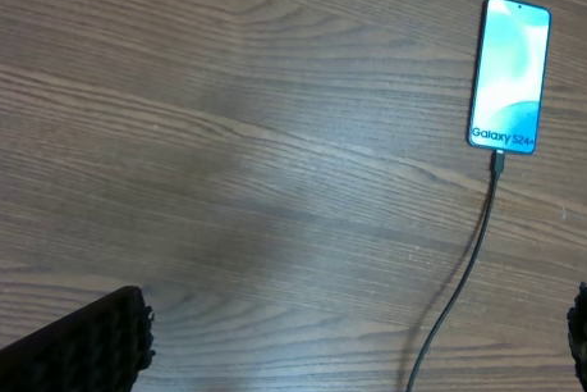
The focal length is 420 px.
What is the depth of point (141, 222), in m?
0.369
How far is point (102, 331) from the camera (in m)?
0.077
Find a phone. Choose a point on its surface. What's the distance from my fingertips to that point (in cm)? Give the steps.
Where the fingertips would meet: pixel (344, 312), depth ≈ 9.5 cm
Phone: pixel (505, 112), depth ≈ 42.8 cm
Forward = object depth − fingertip depth = 42.8 − 9.5 = 33.3 cm
Right of the fingertips ≈ 16.3 cm
Down from the fingertips ≈ -8.8 cm
Distance = √(forward² + right² + down²) = √(33.3² + 16.3² + (-8.8)²) = 38.1 cm
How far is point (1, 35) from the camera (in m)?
0.351
